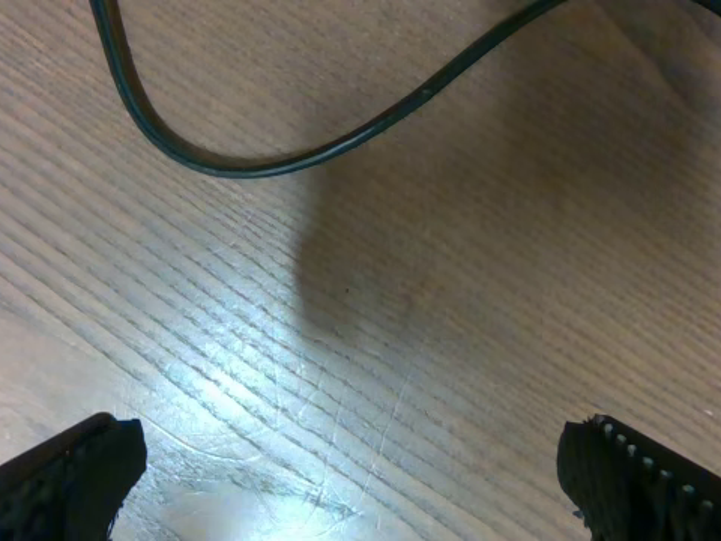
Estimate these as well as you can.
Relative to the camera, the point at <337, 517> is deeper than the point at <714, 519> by 12.1 cm.
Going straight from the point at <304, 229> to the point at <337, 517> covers 10.8 cm.
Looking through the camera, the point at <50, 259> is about 17.4 cm away.
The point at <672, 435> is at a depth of 17.5 cm.
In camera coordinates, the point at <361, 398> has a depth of 17.7 cm.
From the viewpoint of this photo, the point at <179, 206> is 17.0 cm away.
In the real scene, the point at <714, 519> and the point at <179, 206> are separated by 16.3 cm, point to point.
